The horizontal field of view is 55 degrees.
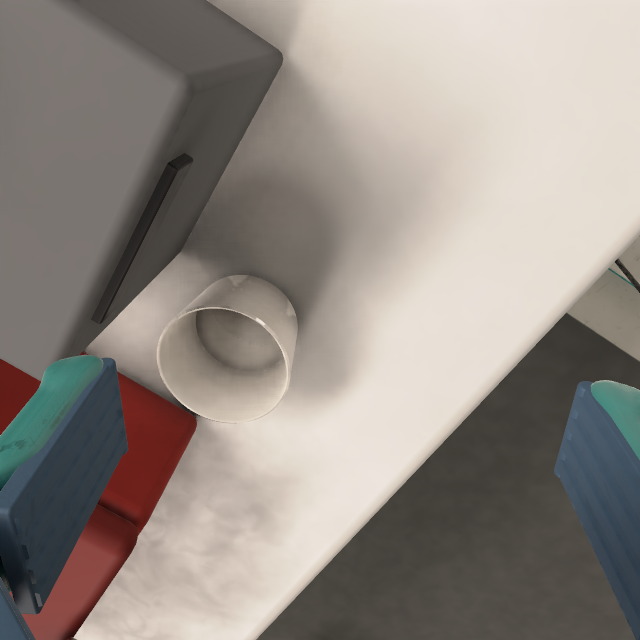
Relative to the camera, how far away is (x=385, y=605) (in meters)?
1.58

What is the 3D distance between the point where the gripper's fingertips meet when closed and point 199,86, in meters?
0.11

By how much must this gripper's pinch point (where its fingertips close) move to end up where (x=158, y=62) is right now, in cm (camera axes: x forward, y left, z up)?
(4.2, 5.1, 9.4)

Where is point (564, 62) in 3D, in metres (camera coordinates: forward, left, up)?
(0.294, -0.117, 0.123)

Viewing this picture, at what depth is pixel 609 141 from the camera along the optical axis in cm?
30.7

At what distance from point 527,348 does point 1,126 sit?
0.965 ft

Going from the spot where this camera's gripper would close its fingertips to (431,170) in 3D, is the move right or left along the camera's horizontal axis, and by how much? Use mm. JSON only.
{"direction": "right", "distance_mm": 54}

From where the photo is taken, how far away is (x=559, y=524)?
1387mm

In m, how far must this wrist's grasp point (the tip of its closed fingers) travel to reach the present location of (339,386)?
0.26

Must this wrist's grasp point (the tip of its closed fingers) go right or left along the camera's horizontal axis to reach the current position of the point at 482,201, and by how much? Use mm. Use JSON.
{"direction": "right", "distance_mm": 82}

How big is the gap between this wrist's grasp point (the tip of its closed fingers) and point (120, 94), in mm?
117

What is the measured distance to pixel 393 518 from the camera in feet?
4.74

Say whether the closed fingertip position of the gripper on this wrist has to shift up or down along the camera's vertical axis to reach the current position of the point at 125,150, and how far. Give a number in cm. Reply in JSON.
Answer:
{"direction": "up", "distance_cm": 7.2}

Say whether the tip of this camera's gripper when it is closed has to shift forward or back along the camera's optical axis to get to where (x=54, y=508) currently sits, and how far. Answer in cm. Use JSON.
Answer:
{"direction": "back", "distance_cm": 3.1}

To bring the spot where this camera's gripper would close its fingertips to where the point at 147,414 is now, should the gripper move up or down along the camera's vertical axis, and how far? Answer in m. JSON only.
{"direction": "down", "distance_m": 0.039}

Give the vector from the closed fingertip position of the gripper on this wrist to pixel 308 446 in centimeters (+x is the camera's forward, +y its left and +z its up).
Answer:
(28.2, 1.3, -6.5)

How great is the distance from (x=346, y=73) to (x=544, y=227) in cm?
13.2

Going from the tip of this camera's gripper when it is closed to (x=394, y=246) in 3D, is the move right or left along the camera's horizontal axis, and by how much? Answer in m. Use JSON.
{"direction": "right", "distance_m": 0.037}

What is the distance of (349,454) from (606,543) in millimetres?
308

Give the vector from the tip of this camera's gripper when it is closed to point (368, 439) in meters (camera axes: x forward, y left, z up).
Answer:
(0.272, -0.027, -0.059)
